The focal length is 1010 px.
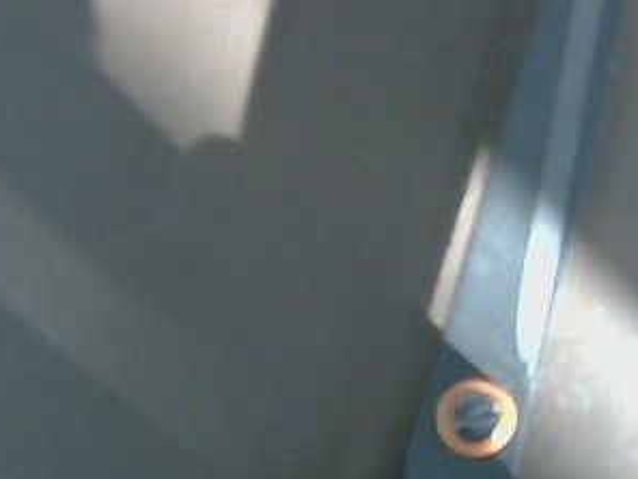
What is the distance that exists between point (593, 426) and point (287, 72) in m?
0.065

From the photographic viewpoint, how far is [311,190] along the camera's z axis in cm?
14.0

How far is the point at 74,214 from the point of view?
14.3cm

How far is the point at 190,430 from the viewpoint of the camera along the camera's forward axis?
0.474 ft

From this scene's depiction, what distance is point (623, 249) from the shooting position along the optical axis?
138 mm

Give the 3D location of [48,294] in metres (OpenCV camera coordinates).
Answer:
(-0.038, 0.008, 0.144)

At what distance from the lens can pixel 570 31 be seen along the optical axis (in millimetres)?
134

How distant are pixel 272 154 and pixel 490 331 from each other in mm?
38

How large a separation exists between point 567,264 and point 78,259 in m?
0.068

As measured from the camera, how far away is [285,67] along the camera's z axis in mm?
139

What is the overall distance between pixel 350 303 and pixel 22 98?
53mm

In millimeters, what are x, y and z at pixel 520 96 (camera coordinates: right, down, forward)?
(26, -19, 134)

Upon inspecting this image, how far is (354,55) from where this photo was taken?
0.138 m

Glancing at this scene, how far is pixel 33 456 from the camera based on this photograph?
0.146 meters

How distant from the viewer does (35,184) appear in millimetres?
143

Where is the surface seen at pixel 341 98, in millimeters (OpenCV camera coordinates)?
(3, -19, 139)

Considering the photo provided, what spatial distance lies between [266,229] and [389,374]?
27 millimetres

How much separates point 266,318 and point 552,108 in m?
0.048
